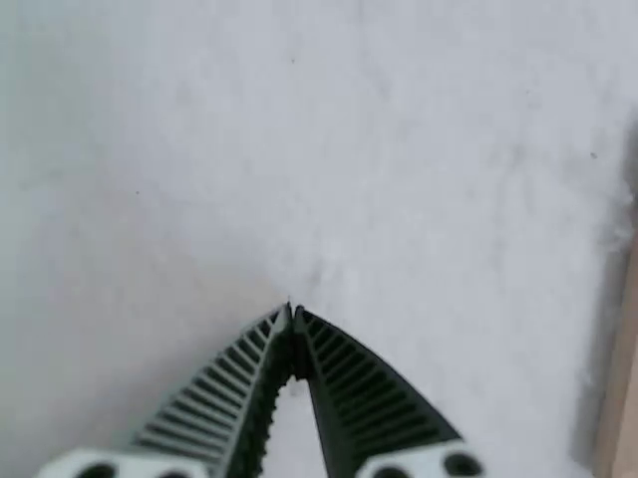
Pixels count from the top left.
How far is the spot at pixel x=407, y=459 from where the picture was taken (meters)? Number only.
0.075
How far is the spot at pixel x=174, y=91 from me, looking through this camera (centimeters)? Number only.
15.1
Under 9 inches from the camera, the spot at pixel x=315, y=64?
Yes.
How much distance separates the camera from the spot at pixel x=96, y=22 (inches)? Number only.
6.1
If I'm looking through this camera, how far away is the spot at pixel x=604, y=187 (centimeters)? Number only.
14.8
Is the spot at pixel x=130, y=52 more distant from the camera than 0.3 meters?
No.
